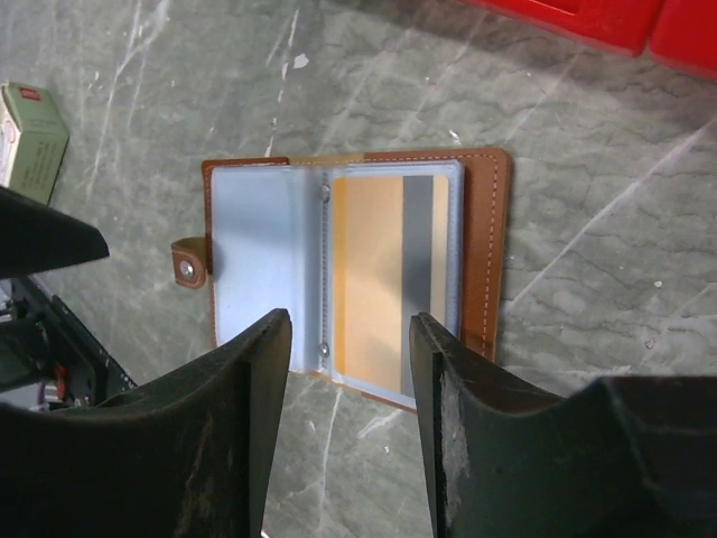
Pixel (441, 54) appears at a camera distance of 15.8 cm.
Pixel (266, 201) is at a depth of 20.3 cm.
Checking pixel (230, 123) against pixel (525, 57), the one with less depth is pixel (525, 57).
